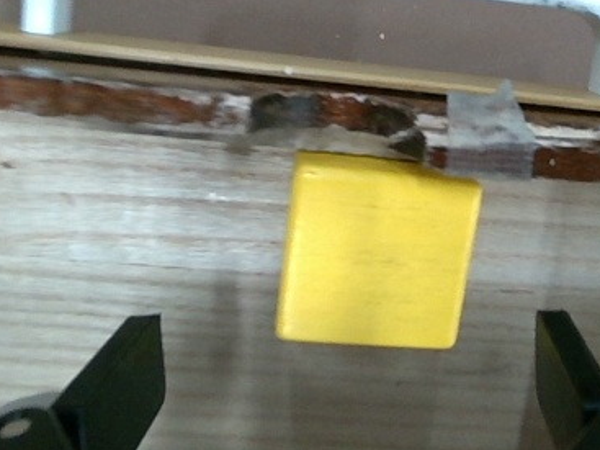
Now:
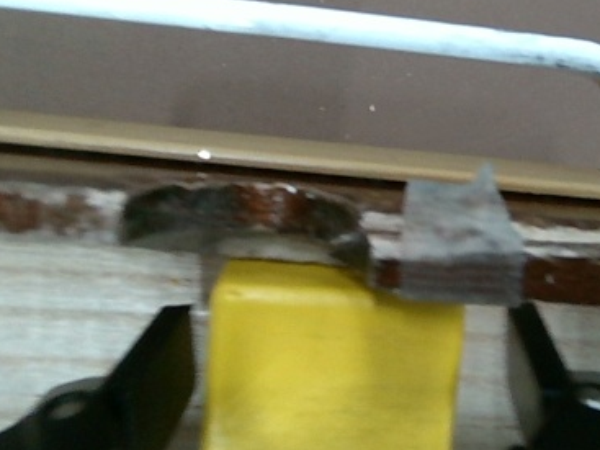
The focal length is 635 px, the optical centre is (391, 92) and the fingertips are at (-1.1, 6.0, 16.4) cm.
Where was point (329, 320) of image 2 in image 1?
[382, 194]
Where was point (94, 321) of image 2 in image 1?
[175, 206]
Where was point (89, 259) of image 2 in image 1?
[172, 157]
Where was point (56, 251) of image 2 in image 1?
[145, 150]
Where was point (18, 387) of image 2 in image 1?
[116, 257]
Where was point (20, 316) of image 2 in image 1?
[116, 202]
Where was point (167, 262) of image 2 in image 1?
[236, 160]
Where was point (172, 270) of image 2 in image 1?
[239, 167]
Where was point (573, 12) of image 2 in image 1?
out of view
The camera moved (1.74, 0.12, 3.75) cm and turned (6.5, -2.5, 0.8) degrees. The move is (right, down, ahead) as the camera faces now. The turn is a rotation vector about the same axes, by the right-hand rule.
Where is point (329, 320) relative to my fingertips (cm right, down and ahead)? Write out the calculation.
Match in image 1: (382, 194)
Lens distortion: small
With the camera's turn undone = (382, 194) rotated by (-6.5, 2.5, -0.8) degrees = (412, 270)
Disparity in x = 412 - 329 = 83 px
Pixels from centre = 412 - 391 = 21 px
Depth = (focal length * move right - pixels from centre * move ahead) / disparity = (635 * 1.74 - 21 * 3.75) / 83 = (1104.9 - 78.75) / 83 = 1026.15 / 83 = 12.4 cm
Right of the camera = (x - centre x) * depth / focal length = (329 - 391) * 12.4 / 635 = -1.2 cm
Down from the camera = (y - centre y) * depth / focal length = (320 - 92) * 12.4 / 635 = 4.5 cm
Offset = (right, down, depth) - fingertips = (-1.2, 4.5, 12.4) - (-1.1, 6.0, 16.4) = (-0.1, -1.5, -4.0) cm
Is that point where the fingertips would close? no
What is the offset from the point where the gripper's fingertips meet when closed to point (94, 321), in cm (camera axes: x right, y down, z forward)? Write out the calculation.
Match in image 1: (175, 206)
Lens distortion: small
With the camera's turn undone = (175, 206) rotated by (-6.5, 2.5, -0.8) degrees = (202, 283)
Disparity in x = 202 - 94 = 108 px
Pixels from centre = 202 - 391 = -189 px
Depth = (focal length * move right - pixels from centre * move ahead) / disparity = (635 * 1.74 - (-189) * 3.75) / 108 = (1104.9 - (-708.75)) / 108 = 1813.65 / 108 = 16.8 cm
Right of the camera = (x - centre x) * depth / focal length = (94 - 391) * 16.8 / 635 = -7.9 cm
Down from the camera = (y - centre y) * depth / focal length = (321 - 92) * 16.8 / 635 = 6.1 cm
Offset = (right, down, depth) - fingertips = (-7.9, 6.1, 16.8) - (-1.1, 6.0, 16.4) = (-6.8, 0.1, 0.4) cm
Is that point where the fingertips would close? no
